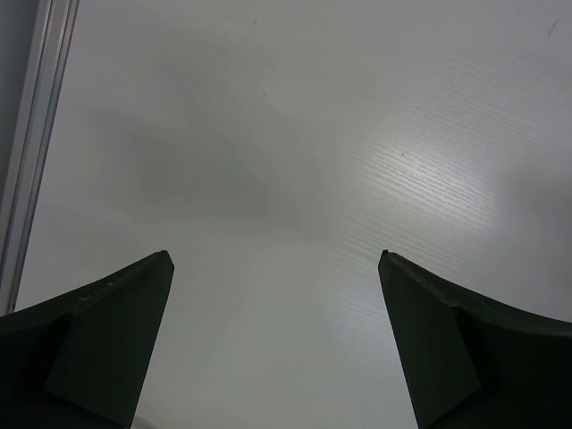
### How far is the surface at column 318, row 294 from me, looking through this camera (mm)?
The surface at column 318, row 294 sits about 309 millimeters away.

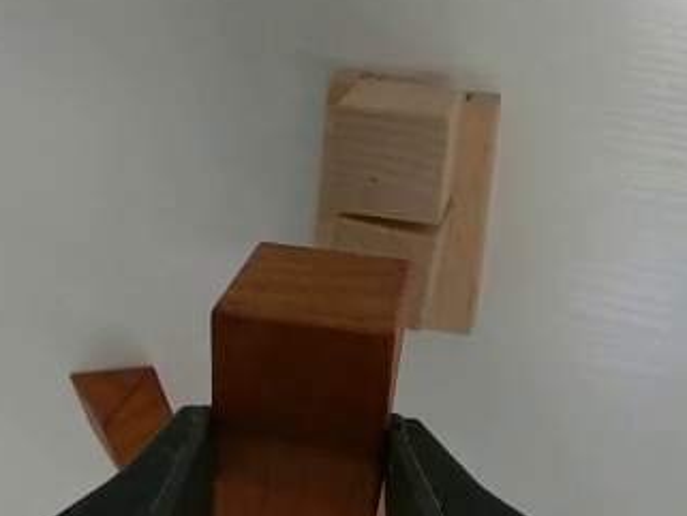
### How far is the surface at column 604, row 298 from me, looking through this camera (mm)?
The surface at column 604, row 298 sits about 269 millimeters away.

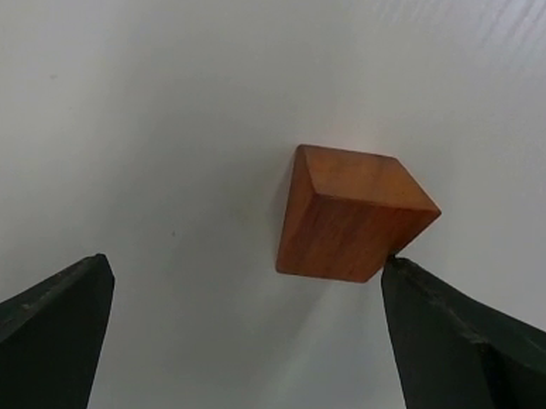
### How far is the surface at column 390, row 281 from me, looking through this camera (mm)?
The surface at column 390, row 281 sits about 144 millimeters away.

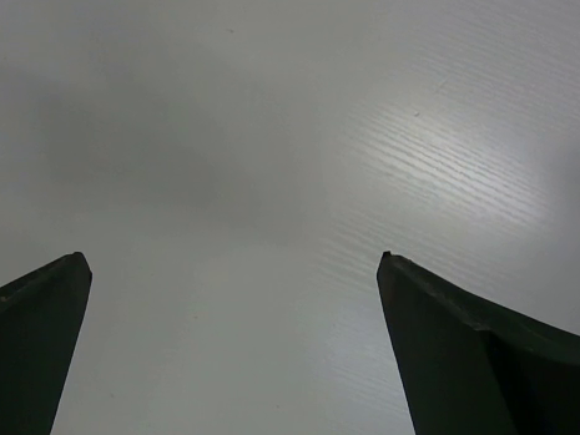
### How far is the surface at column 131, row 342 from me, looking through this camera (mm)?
The surface at column 131, row 342 sits about 327 millimeters away.

